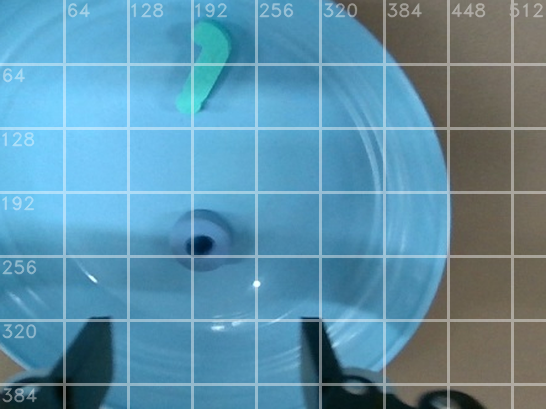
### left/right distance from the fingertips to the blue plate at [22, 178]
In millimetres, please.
Should be 75 mm to the left.

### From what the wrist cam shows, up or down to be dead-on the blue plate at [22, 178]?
Go up to aim at the blue plate at [22, 178].

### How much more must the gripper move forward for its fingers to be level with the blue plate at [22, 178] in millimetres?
It's 30 mm.

